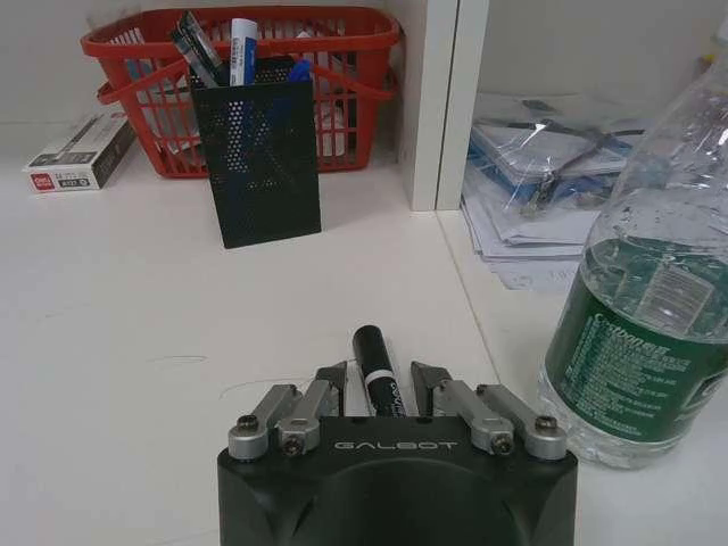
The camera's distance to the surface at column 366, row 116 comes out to 0.381 meters.
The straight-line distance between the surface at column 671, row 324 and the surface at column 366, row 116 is 0.303 meters.
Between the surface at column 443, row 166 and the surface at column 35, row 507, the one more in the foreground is the surface at column 35, row 507.
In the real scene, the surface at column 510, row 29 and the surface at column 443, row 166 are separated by 0.254 meters, point to point.
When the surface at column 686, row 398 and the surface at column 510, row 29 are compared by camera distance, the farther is the surface at column 510, row 29.
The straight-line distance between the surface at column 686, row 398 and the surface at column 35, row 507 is 0.244 meters.
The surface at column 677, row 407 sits 0.150 meters from the camera.
